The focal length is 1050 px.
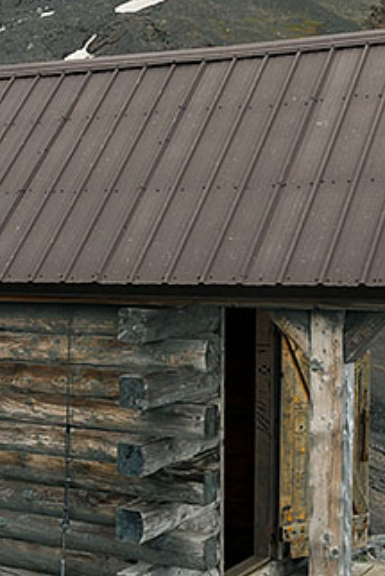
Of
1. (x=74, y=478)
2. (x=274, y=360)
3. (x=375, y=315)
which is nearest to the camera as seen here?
(x=375, y=315)

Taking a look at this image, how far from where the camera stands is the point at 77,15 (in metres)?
56.5

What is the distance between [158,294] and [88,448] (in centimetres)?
145

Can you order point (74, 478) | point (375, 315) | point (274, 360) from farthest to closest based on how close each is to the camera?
point (274, 360)
point (74, 478)
point (375, 315)

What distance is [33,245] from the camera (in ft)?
24.6

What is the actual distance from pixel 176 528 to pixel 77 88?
3734 mm

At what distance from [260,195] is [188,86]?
1579 millimetres

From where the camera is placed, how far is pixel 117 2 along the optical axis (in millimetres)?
58628

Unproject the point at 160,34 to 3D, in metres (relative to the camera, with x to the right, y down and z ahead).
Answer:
(-1.48, -11.39, 47.37)

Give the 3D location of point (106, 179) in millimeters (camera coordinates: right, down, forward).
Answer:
(-639, -801, 7738)

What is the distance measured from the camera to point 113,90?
8528mm

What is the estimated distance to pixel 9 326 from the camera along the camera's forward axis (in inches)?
309

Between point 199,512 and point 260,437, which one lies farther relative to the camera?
point 260,437

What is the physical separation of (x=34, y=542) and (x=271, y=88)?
3847 millimetres

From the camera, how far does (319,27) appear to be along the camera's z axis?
157ft

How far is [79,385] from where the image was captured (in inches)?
297

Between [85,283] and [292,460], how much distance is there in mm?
3412

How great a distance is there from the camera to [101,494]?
7.54 meters

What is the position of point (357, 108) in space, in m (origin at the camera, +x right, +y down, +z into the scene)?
(1.12, -1.23, 7.25)

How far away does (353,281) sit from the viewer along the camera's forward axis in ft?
20.2

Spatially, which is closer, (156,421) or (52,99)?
(156,421)

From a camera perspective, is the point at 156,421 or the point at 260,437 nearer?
the point at 156,421

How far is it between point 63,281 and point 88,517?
180 centimetres
